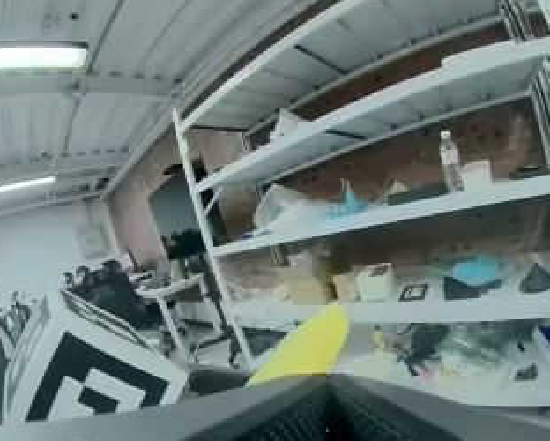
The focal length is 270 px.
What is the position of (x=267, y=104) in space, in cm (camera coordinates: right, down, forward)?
(-6.8, -75.8, 171.9)

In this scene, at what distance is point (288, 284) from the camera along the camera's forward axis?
1388 mm

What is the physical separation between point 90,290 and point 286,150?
9.397 feet

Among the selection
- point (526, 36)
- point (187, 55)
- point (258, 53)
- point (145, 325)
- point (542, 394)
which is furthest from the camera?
point (145, 325)

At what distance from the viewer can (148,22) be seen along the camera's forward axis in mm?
1815

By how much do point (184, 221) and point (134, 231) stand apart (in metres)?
2.687

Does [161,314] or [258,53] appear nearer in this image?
[258,53]

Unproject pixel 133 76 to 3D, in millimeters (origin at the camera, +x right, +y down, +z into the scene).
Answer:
(-1442, -1420, 2453)

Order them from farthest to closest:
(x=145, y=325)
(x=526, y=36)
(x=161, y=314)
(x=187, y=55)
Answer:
(x=161, y=314)
(x=145, y=325)
(x=187, y=55)
(x=526, y=36)

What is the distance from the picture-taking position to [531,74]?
65.5 cm

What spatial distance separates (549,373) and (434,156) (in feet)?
3.948

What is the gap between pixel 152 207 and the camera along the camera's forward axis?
105.76 inches

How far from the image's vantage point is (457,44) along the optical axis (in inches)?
41.11

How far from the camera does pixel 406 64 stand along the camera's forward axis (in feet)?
4.109

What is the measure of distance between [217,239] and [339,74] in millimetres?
1306

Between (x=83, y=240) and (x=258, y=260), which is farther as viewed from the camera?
(x=83, y=240)

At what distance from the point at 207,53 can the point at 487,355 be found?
124.19 inches

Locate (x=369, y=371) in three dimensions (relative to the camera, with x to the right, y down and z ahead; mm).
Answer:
(366, 615, 934)

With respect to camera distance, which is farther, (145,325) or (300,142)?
(145,325)

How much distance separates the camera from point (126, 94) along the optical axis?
2415mm

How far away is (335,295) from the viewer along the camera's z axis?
132.4 cm

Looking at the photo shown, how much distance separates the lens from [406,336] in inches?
51.77

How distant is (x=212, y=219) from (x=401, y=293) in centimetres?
132.0
